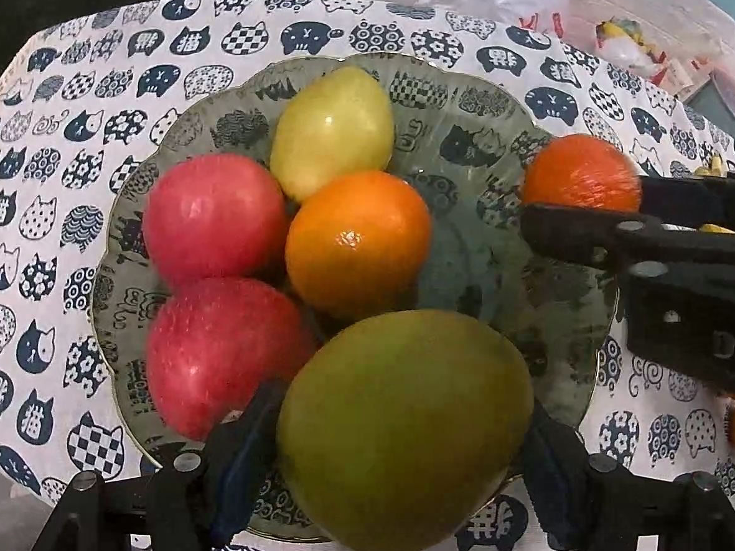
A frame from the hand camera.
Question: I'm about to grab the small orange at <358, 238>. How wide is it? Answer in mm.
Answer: 55mm

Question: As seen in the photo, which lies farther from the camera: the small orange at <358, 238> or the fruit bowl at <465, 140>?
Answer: The fruit bowl

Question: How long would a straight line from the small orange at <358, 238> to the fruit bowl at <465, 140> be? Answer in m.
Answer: 0.133m

